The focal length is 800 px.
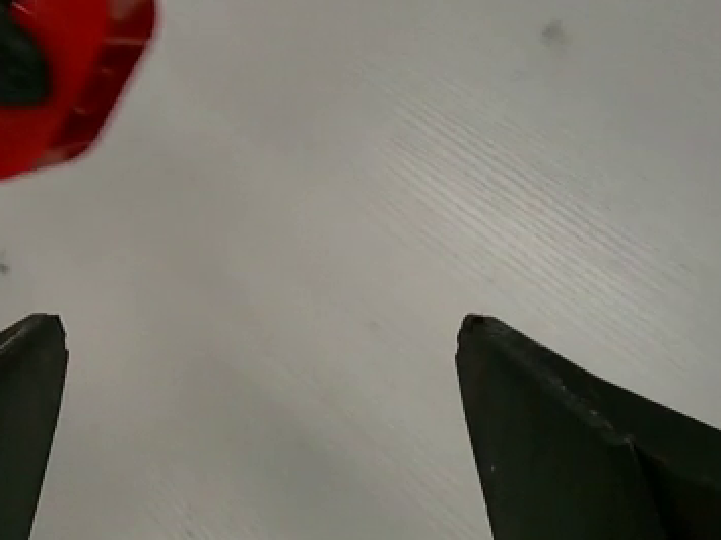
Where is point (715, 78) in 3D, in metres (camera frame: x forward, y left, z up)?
(0.390, -0.165, 0.090)

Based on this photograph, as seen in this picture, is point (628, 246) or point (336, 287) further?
point (336, 287)

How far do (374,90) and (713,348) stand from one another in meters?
0.210

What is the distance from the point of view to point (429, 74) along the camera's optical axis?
43.6 cm

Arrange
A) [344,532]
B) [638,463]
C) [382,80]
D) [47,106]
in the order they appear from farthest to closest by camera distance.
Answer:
[382,80]
[344,532]
[47,106]
[638,463]

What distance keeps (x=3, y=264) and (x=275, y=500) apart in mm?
238

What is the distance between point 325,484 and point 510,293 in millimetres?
126

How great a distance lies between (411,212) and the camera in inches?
16.37

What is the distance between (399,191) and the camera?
0.421 m

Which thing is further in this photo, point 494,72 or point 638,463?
point 494,72

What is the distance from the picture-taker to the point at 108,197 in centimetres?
47.8

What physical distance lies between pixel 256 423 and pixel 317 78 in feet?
0.645

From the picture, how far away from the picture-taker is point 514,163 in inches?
16.02

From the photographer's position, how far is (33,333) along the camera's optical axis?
5.03 inches

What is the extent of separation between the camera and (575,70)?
41.2cm

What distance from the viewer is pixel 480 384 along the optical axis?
0.447ft

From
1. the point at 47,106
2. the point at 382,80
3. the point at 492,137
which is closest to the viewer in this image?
the point at 47,106

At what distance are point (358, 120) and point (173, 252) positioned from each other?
0.422 ft

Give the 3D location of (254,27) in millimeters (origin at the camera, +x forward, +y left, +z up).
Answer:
(482, 65, 150)

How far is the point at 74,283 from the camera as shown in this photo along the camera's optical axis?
18.34 inches

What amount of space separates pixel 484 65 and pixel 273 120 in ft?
0.397

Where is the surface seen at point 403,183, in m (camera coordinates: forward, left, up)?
(0.422, -0.021, 0.045)

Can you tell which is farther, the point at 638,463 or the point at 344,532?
the point at 344,532
